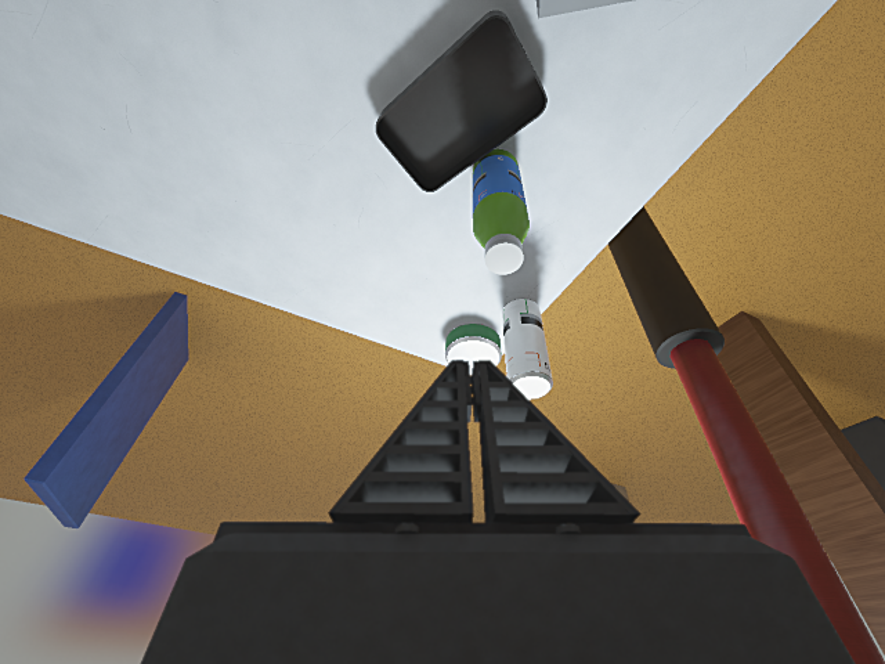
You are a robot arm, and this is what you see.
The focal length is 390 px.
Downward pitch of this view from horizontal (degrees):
43
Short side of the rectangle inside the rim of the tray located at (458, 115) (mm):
82
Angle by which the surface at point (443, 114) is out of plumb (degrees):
90
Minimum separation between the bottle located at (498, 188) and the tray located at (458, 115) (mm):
6
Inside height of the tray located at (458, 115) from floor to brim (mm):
24
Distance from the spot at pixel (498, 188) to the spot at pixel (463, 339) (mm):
258
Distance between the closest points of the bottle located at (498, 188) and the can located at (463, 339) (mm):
198
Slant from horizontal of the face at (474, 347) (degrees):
1
